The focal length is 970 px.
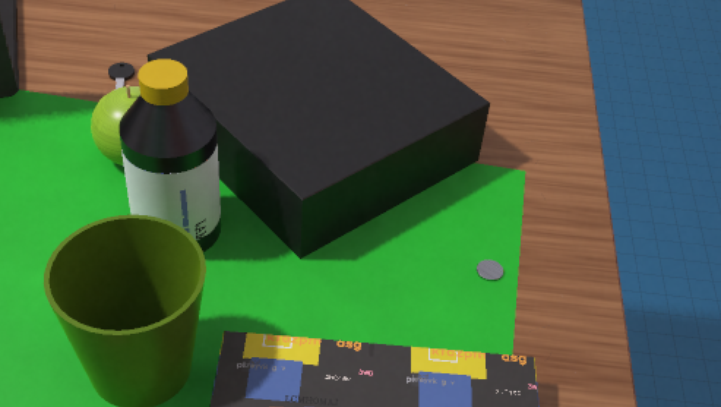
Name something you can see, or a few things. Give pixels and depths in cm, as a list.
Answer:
- bottle (171, 152): 60.6 cm
- cup (129, 293): 60.6 cm

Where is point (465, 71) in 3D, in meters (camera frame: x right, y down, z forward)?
(0.092, -0.115, 0.851)

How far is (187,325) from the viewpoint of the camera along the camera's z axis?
21.43 inches

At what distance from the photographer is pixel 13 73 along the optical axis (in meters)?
0.77

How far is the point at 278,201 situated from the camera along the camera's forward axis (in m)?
0.67

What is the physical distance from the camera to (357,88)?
2.384 ft

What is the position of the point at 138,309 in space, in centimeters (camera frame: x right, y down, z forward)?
(-14.2, 6.8, 61.5)

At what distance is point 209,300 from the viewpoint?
0.65 metres

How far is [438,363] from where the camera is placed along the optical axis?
23.30 inches

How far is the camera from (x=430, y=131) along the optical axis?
2.288 ft

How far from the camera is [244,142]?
2.215 feet
